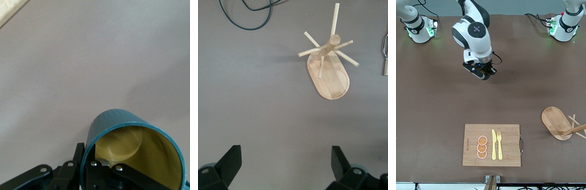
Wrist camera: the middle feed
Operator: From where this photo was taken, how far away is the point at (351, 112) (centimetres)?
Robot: About 64.8 centimetres.
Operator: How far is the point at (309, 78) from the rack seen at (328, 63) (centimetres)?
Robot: approx 9.7 centimetres
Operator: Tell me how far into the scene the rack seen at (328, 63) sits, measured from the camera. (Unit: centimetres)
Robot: I'd say 62.2 centimetres.
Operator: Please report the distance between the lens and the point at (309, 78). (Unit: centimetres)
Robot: About 64.1 centimetres from the camera.
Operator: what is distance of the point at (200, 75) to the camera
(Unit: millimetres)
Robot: Somewhere near 659 millimetres.
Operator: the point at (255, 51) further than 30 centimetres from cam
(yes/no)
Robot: yes
